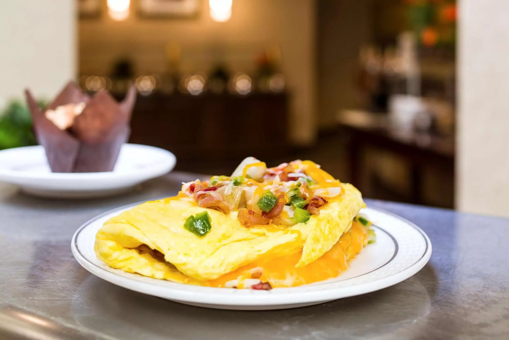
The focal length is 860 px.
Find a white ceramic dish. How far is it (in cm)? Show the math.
Location: (356, 281)
Opposite edges: (89, 270), (427, 260)
Span in the image = sqrt((427 - 89)**2 + (270 - 260)**2) = 338 px
Real span ~ 21.6 cm
Distance = focal length * real span / span in the image = 860 * 21.6 / 338 = 55.0 cm
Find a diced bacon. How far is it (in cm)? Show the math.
Location: (251, 218)
Opposite edges: (237, 215), (269, 221)
Span in the image = sqrt((269 - 237)**2 + (221 - 215)**2) = 33 px
Real span ~ 2.2 cm
Distance = focal length * real span / span in the image = 860 * 2.2 / 33 = 57.3 cm
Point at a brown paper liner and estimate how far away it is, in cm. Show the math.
Location: (85, 130)
Opposite edges: (37, 141), (130, 119)
Span in the image = sqrt((130 - 37)**2 + (141 - 119)**2) = 96 px
Real span ~ 9.9 cm
Distance = focal length * real span / span in the image = 860 * 9.9 / 96 = 88.7 cm
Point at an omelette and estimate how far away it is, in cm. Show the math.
Location: (243, 230)
Opposite edges: (96, 244), (365, 218)
Span in the image = sqrt((365 - 96)**2 + (244 - 218)**2) = 270 px
Real span ~ 18.0 cm
Distance = focal length * real span / span in the image = 860 * 18.0 / 270 = 57.3 cm
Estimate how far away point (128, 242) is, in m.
0.572
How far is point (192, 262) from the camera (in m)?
0.542
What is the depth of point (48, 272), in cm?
63.7
